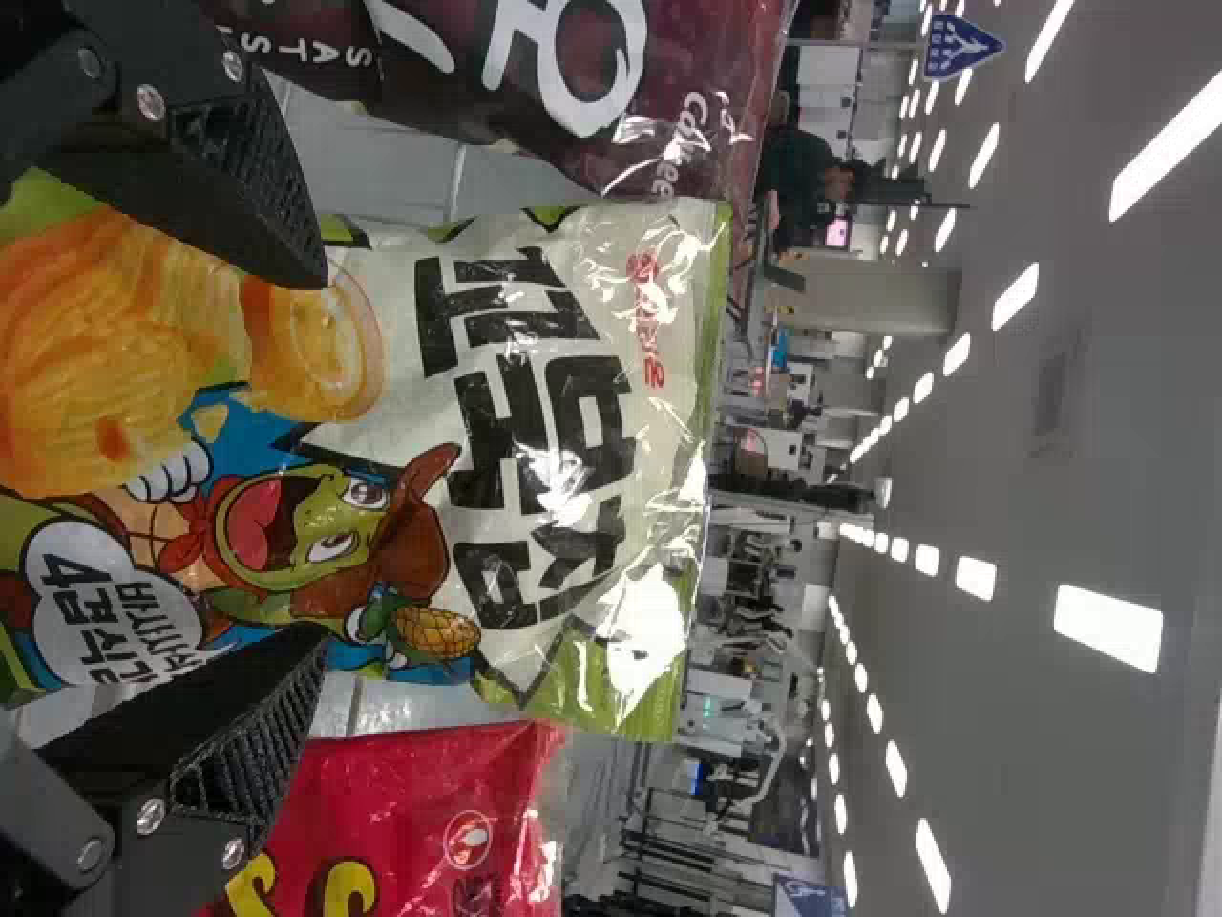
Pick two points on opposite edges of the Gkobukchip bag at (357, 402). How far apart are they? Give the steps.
Real size ~ 12.4 cm
Edges: (348, 669), (364, 236)
Size in pixels = sqrt((364 - 348)**2 + (669 - 236)**2) = 433 px
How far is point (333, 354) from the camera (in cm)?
18.4
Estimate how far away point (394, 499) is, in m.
0.190
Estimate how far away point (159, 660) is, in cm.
18.7
